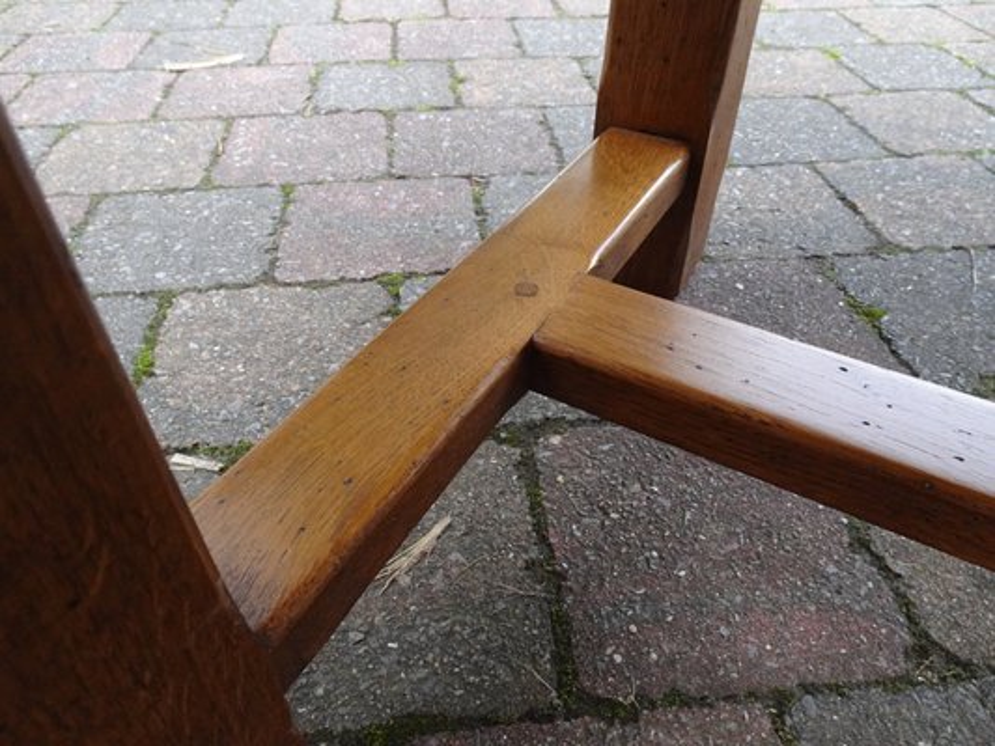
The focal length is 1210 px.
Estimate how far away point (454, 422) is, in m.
0.377
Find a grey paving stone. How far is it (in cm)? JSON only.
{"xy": [704, 577], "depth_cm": 46.8}
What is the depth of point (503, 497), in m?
0.504
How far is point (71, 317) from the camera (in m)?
0.262
